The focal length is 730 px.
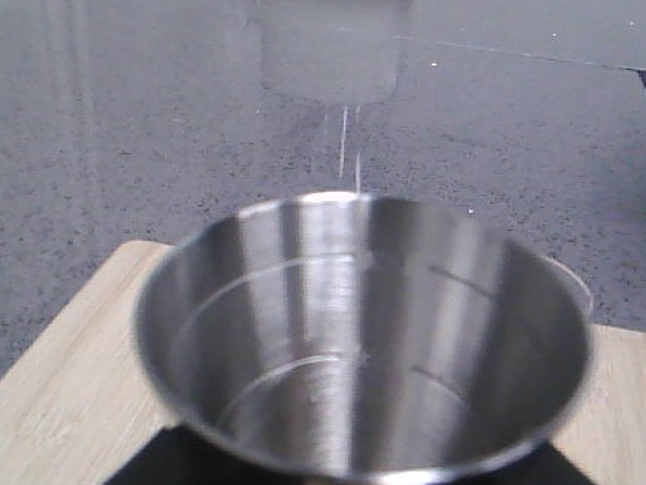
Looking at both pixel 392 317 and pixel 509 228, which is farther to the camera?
pixel 509 228

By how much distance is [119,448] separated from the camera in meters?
0.245

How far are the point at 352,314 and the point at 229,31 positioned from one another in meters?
0.622

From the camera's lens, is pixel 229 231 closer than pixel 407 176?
Yes

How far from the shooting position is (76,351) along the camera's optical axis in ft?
0.924

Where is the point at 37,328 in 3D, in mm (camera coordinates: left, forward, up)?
(120, 318, -36)

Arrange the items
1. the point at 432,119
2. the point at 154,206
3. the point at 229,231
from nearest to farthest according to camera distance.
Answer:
the point at 229,231 → the point at 154,206 → the point at 432,119

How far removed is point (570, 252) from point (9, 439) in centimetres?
29.2

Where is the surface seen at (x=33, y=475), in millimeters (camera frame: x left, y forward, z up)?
(88, 235, -71)

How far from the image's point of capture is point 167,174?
0.445 meters

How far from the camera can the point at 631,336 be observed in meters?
0.314

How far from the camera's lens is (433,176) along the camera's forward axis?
47.2 cm

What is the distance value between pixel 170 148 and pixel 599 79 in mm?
415

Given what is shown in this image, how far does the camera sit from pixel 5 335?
0.313 meters

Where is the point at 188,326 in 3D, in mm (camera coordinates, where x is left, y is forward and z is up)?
(19, 107, -12)

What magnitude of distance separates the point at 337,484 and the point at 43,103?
506 mm

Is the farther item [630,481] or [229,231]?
[630,481]

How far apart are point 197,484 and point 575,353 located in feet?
0.160

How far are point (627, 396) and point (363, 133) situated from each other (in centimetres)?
29.0

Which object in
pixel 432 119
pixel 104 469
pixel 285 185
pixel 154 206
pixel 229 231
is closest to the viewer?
pixel 229 231

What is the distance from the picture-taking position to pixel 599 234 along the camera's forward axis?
1.395ft

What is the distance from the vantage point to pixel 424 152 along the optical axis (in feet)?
1.647

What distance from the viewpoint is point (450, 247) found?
118mm
